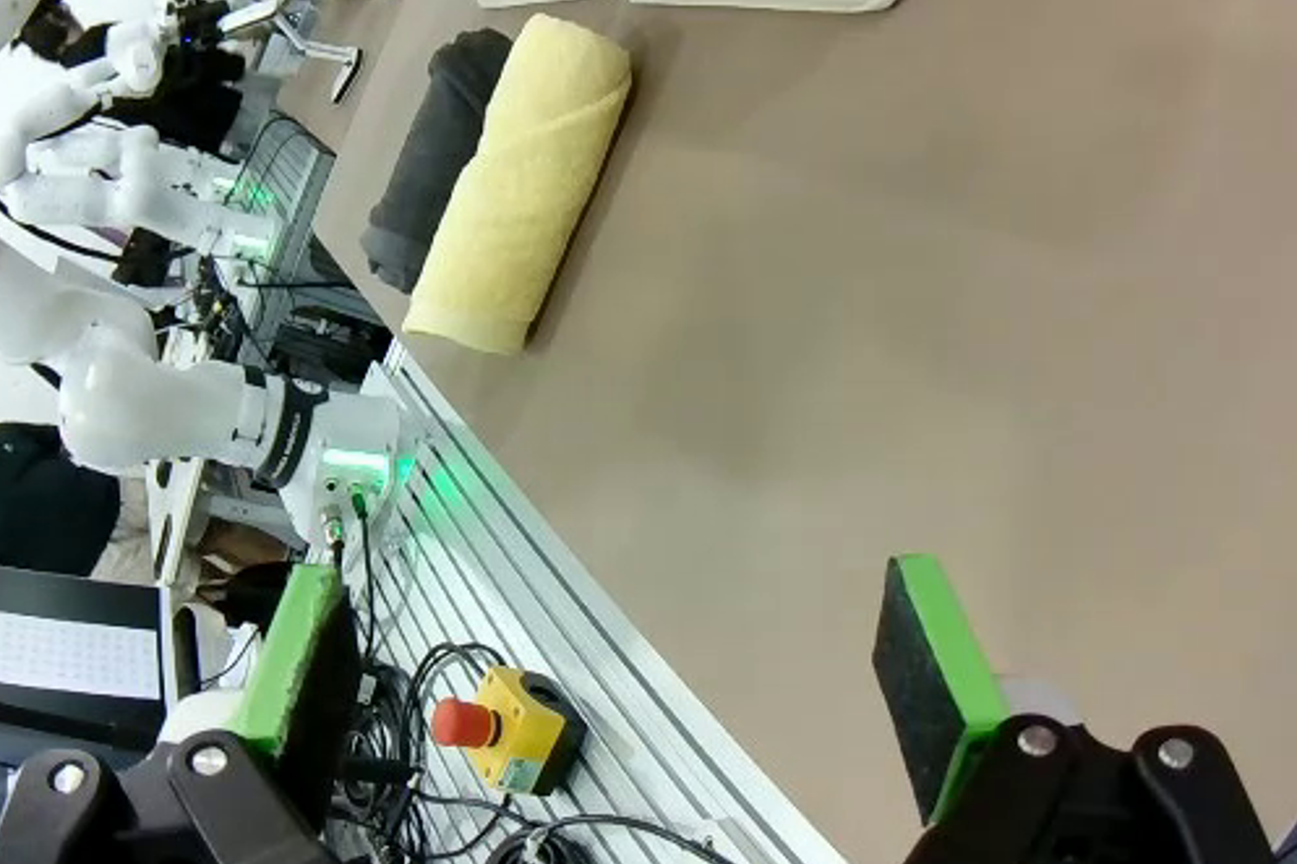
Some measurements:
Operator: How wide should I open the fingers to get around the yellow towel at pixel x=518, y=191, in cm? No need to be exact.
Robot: 8 cm.
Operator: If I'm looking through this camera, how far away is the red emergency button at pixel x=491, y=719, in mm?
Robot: 661 mm.
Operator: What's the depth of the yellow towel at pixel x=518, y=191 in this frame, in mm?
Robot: 566 mm.
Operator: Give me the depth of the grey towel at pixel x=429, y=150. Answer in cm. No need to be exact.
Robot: 69 cm.
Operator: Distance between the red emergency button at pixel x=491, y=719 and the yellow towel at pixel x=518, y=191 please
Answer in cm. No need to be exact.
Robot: 39 cm.
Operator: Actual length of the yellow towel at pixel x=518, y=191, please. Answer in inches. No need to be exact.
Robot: 8 in.
